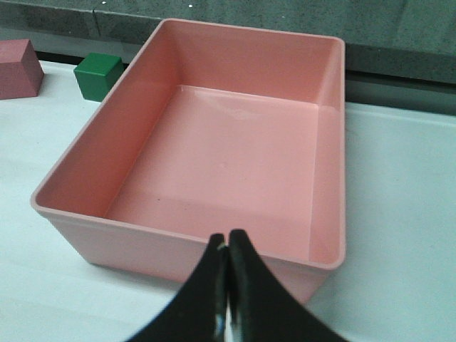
Query: The pink bin at (216, 135) is fixed in place; which horizontal direction should the pink cube at (21, 71) be shifted to reach it?
Result: right
Query: Would the pink bin at (216, 135) be too wide to fit between fingers spread 40 centimeters apart?
Result: no
Query: In image coordinates, must the pink bin at (216, 135) move up or down to reach the green cube at (100, 70)?
Result: up
Query: Horizontal position check: is the green cube at (100, 70) right or left of the pink bin at (216, 135) in the image?
Result: left
